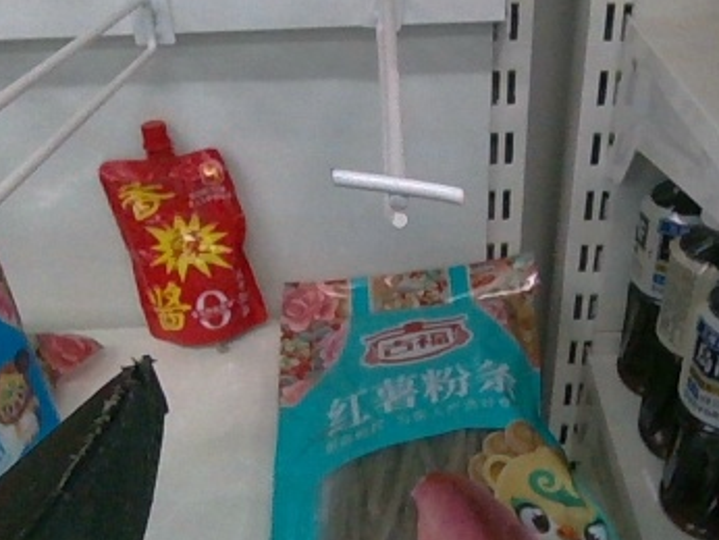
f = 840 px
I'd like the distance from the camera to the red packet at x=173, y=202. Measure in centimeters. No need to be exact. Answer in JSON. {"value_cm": 60}
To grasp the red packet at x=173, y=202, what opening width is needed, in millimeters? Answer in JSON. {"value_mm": 87}
